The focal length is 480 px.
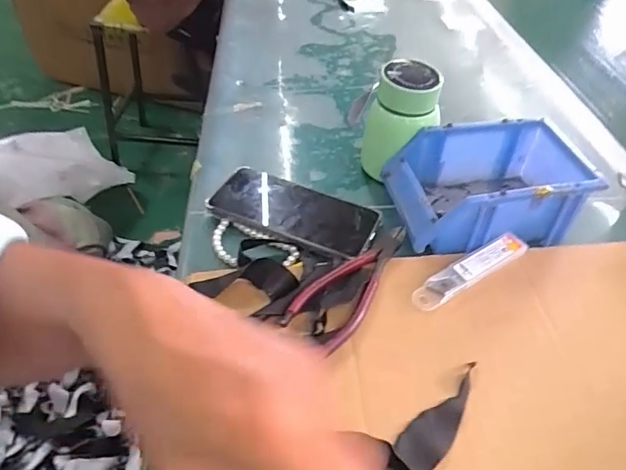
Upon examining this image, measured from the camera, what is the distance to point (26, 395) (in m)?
1.041

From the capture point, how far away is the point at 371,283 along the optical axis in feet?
1.325

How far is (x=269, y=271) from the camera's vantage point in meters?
0.399

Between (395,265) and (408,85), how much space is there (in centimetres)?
17.9

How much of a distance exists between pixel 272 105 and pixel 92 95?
1.849 m

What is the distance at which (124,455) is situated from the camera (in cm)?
101.4

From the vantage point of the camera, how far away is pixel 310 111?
65.9cm

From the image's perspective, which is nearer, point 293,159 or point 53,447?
point 293,159

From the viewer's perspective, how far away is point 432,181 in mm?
519

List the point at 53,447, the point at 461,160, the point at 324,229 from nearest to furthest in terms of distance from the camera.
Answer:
the point at 324,229 → the point at 461,160 → the point at 53,447

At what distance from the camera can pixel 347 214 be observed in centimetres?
48.1

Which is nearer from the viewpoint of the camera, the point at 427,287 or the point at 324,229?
the point at 427,287

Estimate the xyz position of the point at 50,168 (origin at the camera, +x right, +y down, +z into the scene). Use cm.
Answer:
(-74.5, -18.9, 140.9)

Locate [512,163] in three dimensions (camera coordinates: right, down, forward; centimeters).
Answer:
(22.5, -8.1, 52.5)

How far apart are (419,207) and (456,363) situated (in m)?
0.150

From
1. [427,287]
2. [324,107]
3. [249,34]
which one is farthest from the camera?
[249,34]

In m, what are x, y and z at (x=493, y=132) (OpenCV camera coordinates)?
(0.191, -0.108, 0.495)

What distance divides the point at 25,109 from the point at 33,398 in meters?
1.688

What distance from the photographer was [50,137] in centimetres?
173.1

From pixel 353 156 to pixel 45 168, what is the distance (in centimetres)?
116.3

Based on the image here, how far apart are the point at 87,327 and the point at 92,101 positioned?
89.62 inches

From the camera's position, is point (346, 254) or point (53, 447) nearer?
point (346, 254)

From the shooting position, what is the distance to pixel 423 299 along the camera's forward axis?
39.8cm
